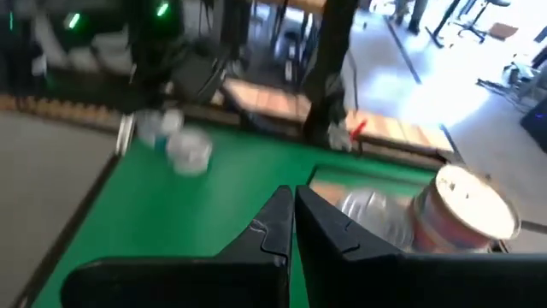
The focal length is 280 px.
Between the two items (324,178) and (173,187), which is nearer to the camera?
(173,187)

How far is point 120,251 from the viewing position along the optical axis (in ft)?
1.314

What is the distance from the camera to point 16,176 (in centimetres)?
129.0

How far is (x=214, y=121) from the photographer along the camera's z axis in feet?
1.996

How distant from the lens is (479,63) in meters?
3.894

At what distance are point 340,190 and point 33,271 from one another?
0.411 m

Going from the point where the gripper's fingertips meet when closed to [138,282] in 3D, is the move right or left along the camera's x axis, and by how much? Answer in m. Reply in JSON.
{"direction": "left", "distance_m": 0.027}

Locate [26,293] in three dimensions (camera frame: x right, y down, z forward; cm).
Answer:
(-30.3, 17.2, 34.1)

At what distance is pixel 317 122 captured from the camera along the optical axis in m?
0.585

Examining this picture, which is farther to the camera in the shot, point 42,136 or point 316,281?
point 42,136

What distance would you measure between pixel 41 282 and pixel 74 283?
0.441 metres

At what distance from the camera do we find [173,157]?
50.6 centimetres

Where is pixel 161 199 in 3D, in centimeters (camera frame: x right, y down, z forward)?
(-18.7, 7.7, 46.8)

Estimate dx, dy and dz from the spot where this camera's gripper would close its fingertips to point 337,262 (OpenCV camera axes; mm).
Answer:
(4, 6, -47)

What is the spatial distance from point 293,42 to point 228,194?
7.865ft

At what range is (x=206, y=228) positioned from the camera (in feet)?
1.482

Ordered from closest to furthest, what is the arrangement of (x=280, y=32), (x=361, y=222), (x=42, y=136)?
(x=361, y=222) < (x=42, y=136) < (x=280, y=32)

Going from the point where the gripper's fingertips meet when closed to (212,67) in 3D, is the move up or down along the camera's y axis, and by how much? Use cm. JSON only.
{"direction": "up", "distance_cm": 13.7}

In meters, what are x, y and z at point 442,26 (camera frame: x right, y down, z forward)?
(2.486, -1.879, 4.052)

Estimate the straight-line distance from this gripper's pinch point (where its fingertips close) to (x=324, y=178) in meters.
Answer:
0.479

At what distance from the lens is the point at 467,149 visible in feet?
8.038

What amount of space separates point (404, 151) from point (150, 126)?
57.7cm

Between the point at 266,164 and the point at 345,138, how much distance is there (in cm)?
19.1

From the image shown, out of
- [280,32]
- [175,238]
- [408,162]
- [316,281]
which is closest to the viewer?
[316,281]

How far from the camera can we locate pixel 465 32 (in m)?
3.890

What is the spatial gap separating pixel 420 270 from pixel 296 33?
2.863 metres

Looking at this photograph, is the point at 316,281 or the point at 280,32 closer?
the point at 316,281
